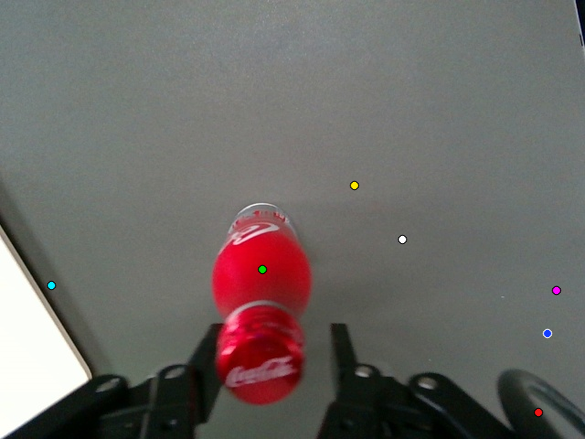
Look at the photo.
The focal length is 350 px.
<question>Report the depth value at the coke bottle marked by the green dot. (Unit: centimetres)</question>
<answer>16.2</answer>
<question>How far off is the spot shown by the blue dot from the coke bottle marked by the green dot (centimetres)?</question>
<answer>29.6</answer>
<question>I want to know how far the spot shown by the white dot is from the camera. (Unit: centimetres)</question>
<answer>29.2</answer>
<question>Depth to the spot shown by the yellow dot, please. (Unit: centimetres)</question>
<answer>28.2</answer>
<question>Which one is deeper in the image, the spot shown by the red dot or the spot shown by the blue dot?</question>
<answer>spot shown by the blue dot</answer>
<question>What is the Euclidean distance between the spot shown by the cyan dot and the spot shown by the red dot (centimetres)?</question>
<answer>39.9</answer>
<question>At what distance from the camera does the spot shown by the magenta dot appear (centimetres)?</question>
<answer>30.6</answer>
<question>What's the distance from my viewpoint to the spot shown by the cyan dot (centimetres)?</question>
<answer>28.8</answer>
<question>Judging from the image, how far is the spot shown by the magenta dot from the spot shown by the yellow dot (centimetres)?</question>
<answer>20.4</answer>
